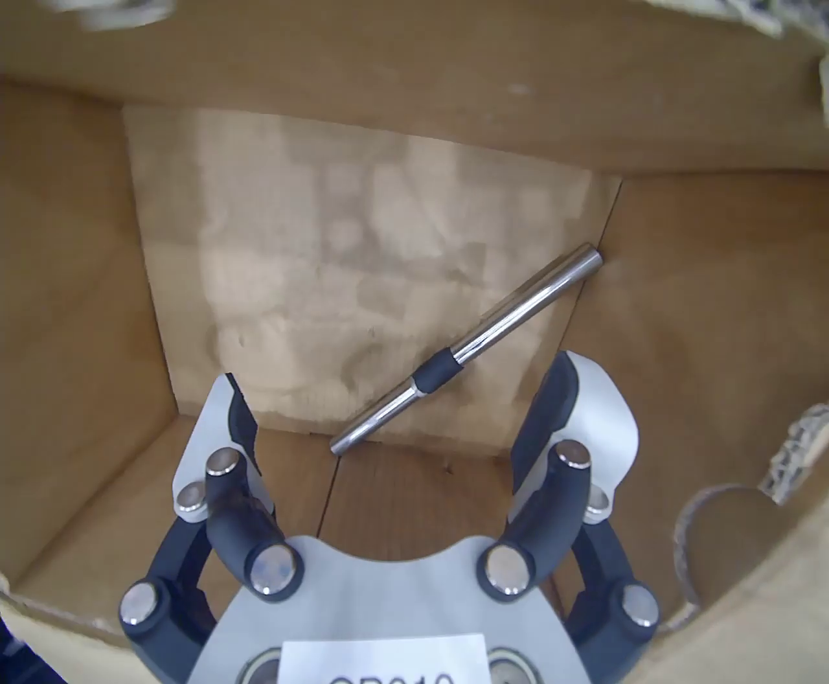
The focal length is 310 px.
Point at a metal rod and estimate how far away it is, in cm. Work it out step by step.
Position in the image: (518, 312)
Edge pixels: (331, 449), (596, 249)
Size in pixels = sqrt((596 - 331)^2 + (449 - 249)^2) = 332 px
Actual size ≈ 22.7 cm
Distance from the camera = focal length * actual size / size in pixels = 310 * 22.7 / 332 = 21.2 cm
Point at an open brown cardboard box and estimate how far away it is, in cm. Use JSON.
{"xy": [71, 309], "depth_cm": 16.6}
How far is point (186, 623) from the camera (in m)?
0.062
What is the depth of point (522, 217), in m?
0.177
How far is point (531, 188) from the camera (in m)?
0.171
